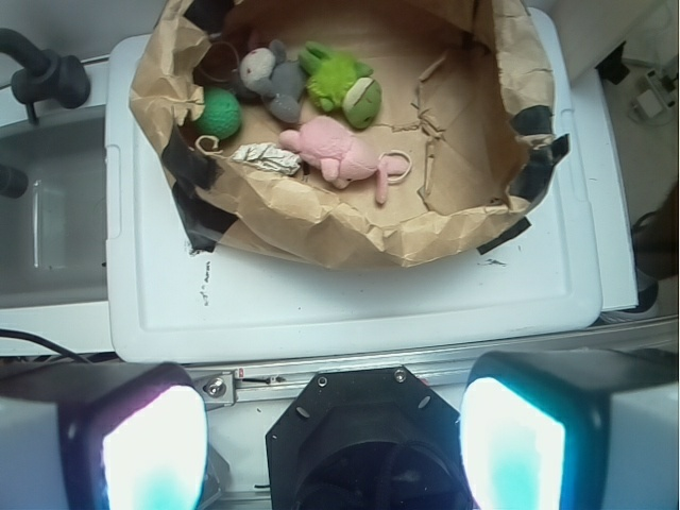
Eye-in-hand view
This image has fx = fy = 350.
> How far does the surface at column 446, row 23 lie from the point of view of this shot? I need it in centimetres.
About 28.9 centimetres
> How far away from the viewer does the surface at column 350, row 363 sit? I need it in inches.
About 11.1 inches
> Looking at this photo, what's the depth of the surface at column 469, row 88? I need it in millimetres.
About 290 millimetres
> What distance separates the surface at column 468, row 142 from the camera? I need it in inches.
About 11.3 inches
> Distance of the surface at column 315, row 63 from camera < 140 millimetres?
No
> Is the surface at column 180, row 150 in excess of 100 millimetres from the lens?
Yes
